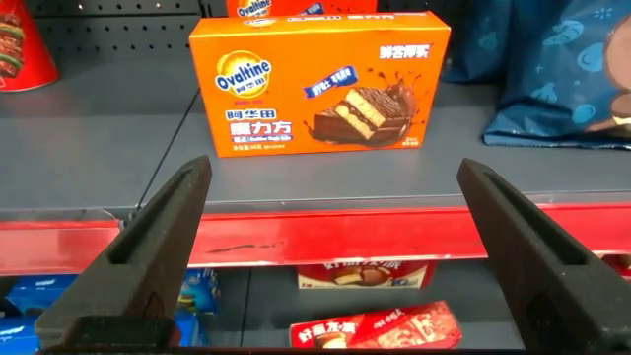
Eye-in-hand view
**Question:** Nearer to camera: the point at (34, 84), or the point at (51, 153)?
**Answer:** the point at (51, 153)

**Question:** From the camera, how far is the point at (167, 145)? Use cm. A rough figure will do. Say it as you would aloud.
**Answer:** twenty-seven centimetres

**Question:** Distance of the point at (425, 142) from the lens? Use cm. A rough figure will do. Say it as you would aloud.
**Answer:** twenty-seven centimetres

**Question:** From where this photo was taken, how far away is the point at (625, 142)? Use cm. A rough figure will do. Say it as you would aloud.
**Answer:** twenty-six centimetres

**Question:** What depth does the camera see the point at (622, 181) at? Use cm. A rough figure will do. Say it as you would aloud.
**Answer:** twenty-three centimetres

**Question:** Give me the range from the camera to the point at (353, 200). Use cm. A rough figure will do. Say it as you would aloud.
**Answer:** twenty-two centimetres

**Question:** Can you estimate how far the point at (622, 181) is from the point at (625, 142)? Use cm. A rough figure will do. Say it as you would aloud.
**Answer:** five centimetres

**Question:** Length of the straight line joining the point at (34, 84) and the point at (167, 145)? Use cm. A rough figure will do. Say it as you would aloud.
**Answer:** twenty-two centimetres

